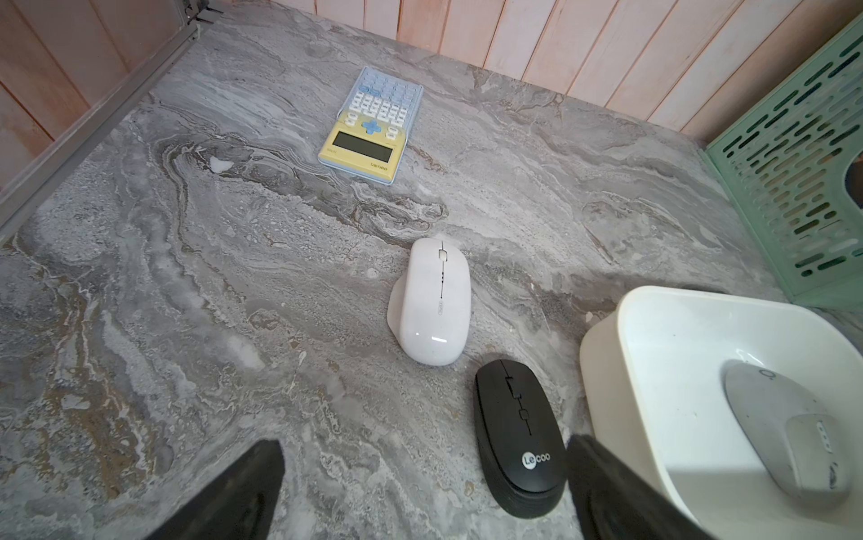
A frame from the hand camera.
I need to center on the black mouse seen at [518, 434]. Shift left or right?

right

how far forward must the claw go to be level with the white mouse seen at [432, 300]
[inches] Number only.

5.6

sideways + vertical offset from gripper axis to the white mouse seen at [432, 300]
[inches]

0.3 right, 1.4 down

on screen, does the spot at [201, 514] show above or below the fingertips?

below

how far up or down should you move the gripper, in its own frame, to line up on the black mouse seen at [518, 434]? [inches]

3.7 down

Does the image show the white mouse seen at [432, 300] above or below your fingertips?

above

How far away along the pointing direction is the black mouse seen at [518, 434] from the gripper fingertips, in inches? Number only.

3.0

